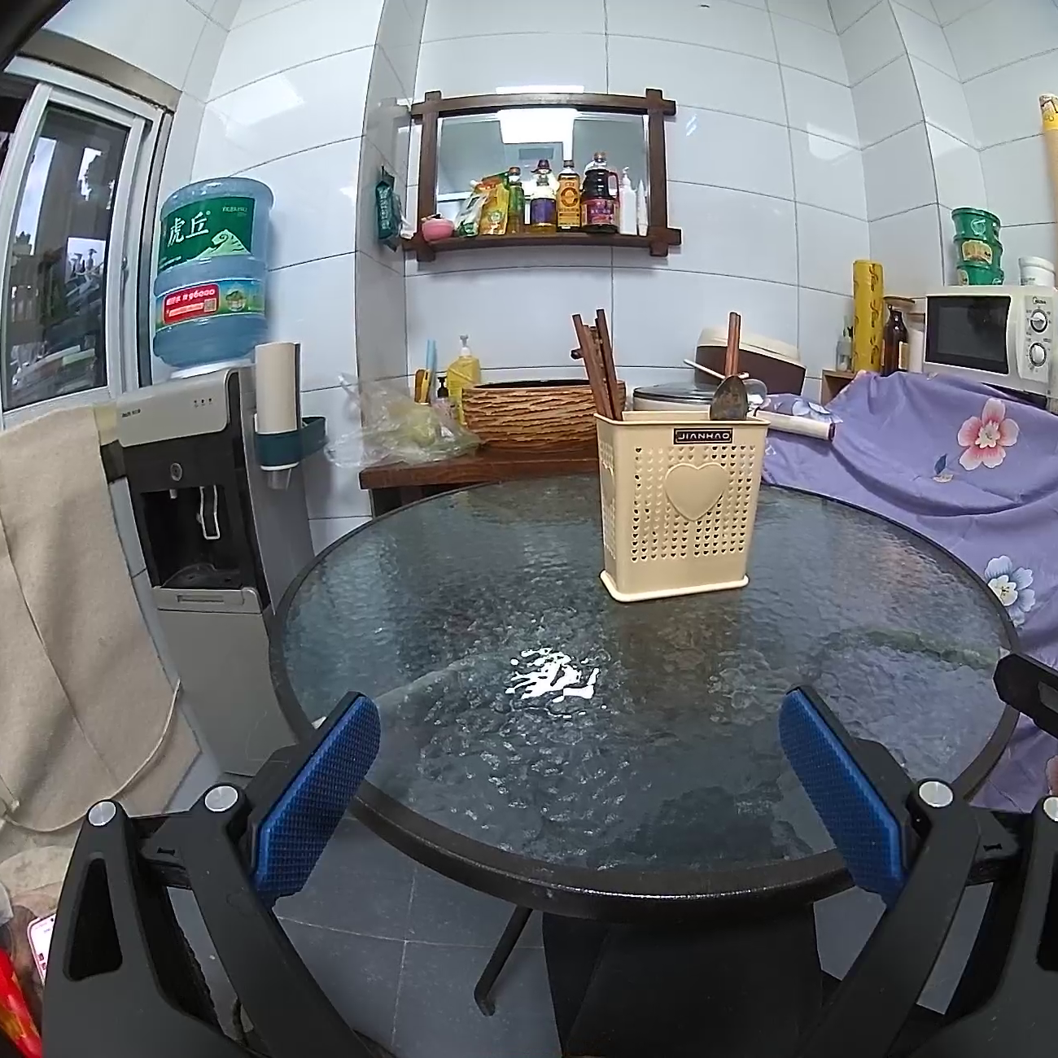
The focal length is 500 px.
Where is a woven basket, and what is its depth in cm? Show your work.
Position in the image: (508, 413)
Opposite edges: (528, 382), (530, 446)
Size in the image = sqrt((530 - 528)^2 + (446 - 382)^2) = 64 px
True size: about 13.3 cm
Distance from the camera = focal length * true size / size in the image = 500 * 13.3 / 64 = 103.9 cm
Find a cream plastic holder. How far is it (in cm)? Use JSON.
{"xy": [679, 475], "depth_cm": 40.0}
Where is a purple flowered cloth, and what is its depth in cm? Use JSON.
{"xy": [982, 504], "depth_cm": 70.7}
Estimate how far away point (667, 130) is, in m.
1.109
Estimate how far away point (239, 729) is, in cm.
91.4
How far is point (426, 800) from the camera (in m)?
0.231
